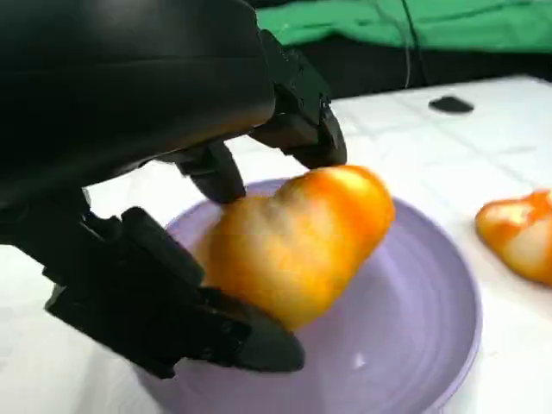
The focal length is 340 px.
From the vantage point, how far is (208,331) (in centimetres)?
9.4

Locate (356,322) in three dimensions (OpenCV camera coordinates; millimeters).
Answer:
(44, 67, 198)

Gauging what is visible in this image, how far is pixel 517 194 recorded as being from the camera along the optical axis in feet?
0.969

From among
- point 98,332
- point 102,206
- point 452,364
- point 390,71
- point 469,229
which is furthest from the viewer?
point 390,71

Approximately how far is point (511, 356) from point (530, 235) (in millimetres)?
78

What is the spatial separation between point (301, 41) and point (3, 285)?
0.425 metres

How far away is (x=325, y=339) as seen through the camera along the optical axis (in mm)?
190

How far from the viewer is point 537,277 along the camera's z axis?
0.210 meters

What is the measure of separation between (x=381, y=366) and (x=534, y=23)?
1.885 feet

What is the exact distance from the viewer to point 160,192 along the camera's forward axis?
0.329m

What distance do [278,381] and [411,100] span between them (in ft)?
1.467

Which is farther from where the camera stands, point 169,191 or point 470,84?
point 470,84

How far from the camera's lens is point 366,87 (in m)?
0.510

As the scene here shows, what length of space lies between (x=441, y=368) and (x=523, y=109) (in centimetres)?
43.6

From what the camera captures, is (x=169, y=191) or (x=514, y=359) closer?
(x=514, y=359)

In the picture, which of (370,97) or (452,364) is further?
(370,97)

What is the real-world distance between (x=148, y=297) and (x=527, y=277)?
0.768ft

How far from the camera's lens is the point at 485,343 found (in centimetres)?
18.6

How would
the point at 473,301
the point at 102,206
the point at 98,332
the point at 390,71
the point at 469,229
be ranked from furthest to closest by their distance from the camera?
the point at 390,71, the point at 102,206, the point at 469,229, the point at 473,301, the point at 98,332

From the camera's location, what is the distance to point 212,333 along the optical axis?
0.094m

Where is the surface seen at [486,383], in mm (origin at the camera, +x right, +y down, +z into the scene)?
(104, 88, 169)

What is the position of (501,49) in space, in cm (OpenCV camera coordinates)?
(33.2, -23.9, 50.4)

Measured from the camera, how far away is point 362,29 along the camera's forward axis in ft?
1.535
